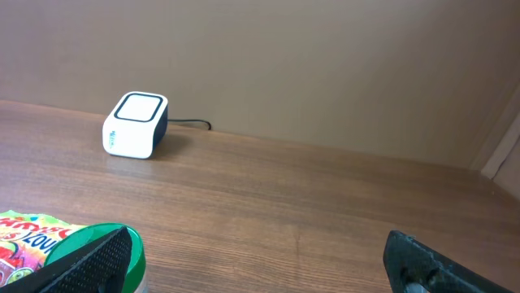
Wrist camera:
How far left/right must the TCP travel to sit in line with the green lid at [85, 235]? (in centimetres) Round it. I'd say 14 centimetres to the left.
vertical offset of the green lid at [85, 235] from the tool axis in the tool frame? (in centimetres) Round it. The gripper should go 8 centimetres down.
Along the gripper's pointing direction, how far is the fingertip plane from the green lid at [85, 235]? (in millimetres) Estimated 84 millimetres.
